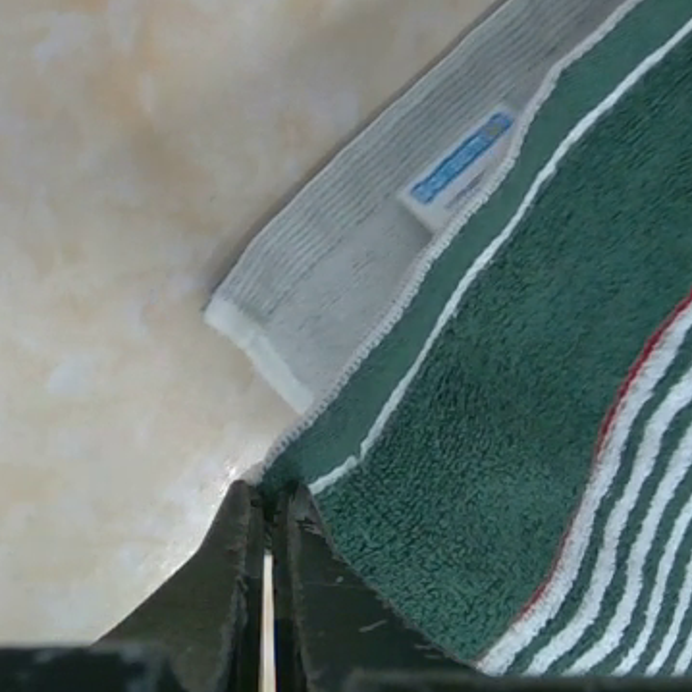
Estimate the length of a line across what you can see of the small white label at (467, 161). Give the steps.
Actual size: about 3.5 cm
Edge pixels: (415, 214), (513, 116)
Size in the image = sqrt((513 - 415)^2 + (214 - 116)^2) = 139 px
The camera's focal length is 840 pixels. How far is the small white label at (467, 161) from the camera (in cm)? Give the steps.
Depth = focal length * actual size / size in the image = 840 * 3.5 / 139 = 21.2 cm
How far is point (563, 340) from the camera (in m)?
0.228
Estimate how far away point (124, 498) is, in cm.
22.5
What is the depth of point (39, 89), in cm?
18.7
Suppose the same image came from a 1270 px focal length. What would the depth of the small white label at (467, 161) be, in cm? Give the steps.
Depth = focal length * actual size / size in the image = 1270 * 3.5 / 139 = 32.0 cm
